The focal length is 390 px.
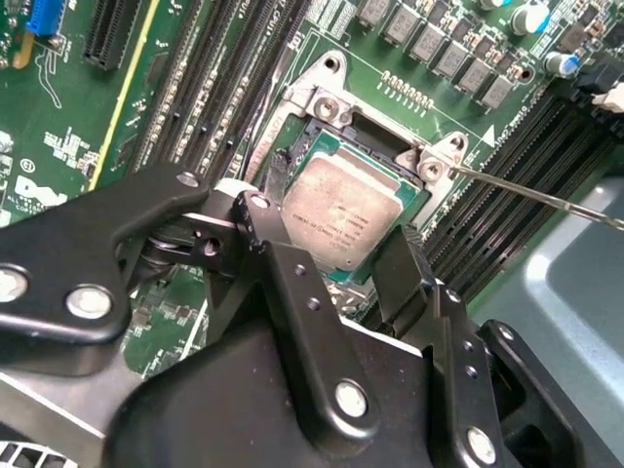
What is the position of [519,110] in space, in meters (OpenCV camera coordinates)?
(0.077, -0.045, 0.142)

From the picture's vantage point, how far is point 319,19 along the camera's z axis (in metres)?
0.125

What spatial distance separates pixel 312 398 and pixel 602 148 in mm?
153

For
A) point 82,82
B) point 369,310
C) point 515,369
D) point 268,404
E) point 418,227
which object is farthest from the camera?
point 369,310

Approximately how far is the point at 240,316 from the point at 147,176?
0.042m

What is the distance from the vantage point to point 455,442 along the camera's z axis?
0.067 metres

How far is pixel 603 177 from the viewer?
159 millimetres

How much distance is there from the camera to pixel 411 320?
0.387 ft

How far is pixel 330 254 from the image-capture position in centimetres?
16.1

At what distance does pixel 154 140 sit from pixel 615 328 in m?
0.177

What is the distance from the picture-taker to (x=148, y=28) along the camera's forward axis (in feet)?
0.406

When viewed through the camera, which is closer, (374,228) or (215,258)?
(215,258)

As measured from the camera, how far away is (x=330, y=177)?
0.144m

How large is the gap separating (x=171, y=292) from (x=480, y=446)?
0.470 feet

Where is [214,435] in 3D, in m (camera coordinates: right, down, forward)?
(-0.014, 0.029, 0.055)

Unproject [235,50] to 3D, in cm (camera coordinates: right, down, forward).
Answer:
(-2.5, -6.1, 12.8)

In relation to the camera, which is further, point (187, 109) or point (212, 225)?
point (187, 109)

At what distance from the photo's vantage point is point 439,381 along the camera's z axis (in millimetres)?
84

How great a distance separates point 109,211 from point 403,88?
0.105 meters

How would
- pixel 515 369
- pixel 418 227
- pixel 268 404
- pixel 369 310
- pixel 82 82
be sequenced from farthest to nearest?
pixel 369 310
pixel 418 227
pixel 82 82
pixel 515 369
pixel 268 404

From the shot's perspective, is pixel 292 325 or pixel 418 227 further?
pixel 418 227

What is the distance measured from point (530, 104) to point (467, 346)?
0.321 ft

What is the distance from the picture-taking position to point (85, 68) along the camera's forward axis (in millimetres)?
130
